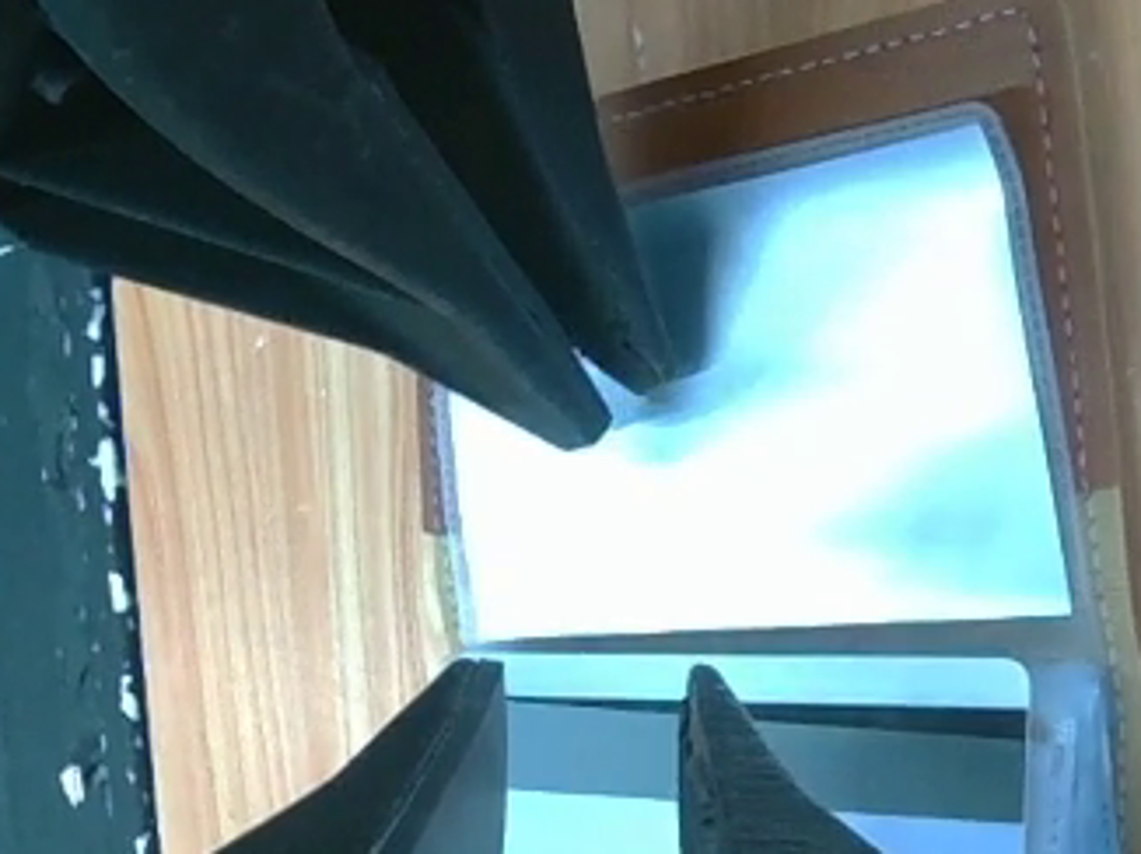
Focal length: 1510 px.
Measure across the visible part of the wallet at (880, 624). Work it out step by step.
Actual size ≈ 9.2 cm
Endpoints: (464, 648), (1131, 611)
Apparent size = √((1131 - 464)² + (648 - 611)²) = 668 px
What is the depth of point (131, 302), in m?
0.273
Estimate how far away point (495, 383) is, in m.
0.175
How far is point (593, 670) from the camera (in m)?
0.203
